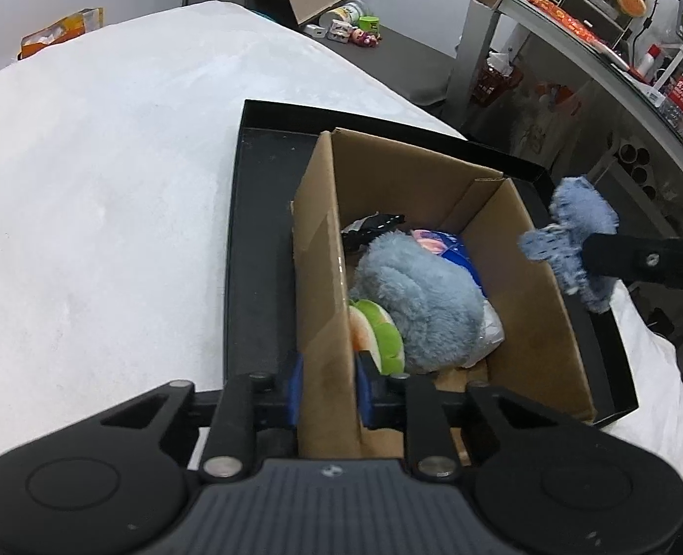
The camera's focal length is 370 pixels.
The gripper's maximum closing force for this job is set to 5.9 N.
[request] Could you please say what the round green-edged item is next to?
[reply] It is next to the fluffy grey-blue item.
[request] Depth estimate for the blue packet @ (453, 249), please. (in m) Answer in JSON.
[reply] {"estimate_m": 0.301}
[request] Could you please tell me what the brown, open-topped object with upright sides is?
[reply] It is an open cardboard box.
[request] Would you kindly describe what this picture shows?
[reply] A gripper is seen close up over a white-covered table, where an open container holding a fluffy item and some packets rests, with a cluttered shelf in the background.
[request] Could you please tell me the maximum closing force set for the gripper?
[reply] The maximum closing force is set to 5.9 N.
